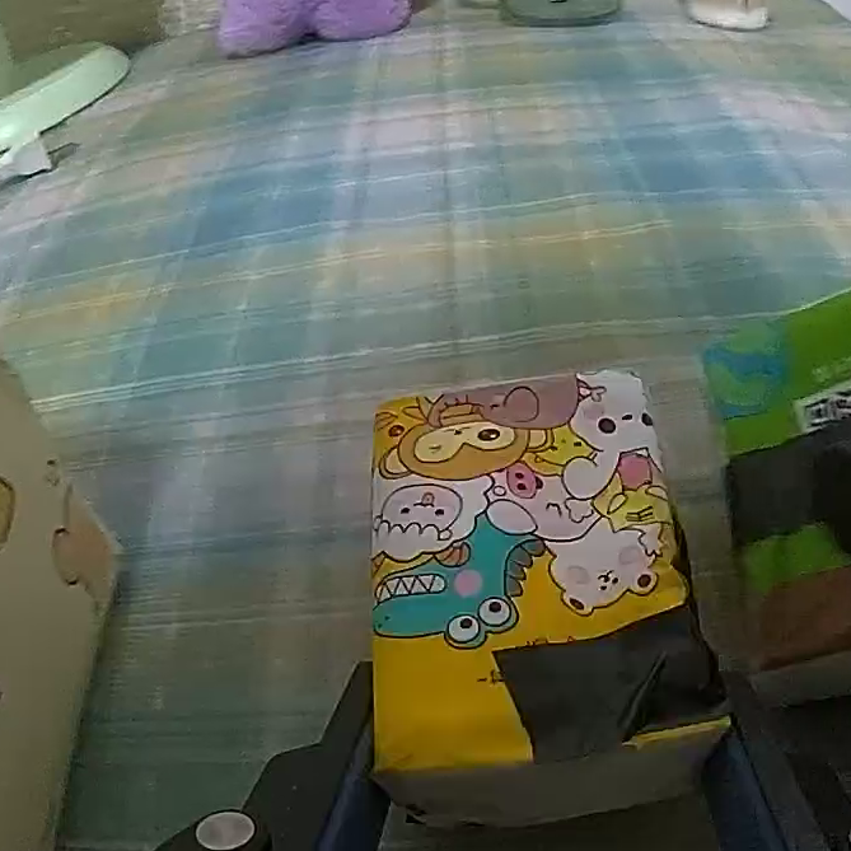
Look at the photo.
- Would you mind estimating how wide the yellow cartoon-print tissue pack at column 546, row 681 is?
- About 47 mm.
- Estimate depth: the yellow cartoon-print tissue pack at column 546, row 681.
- About 103 mm.
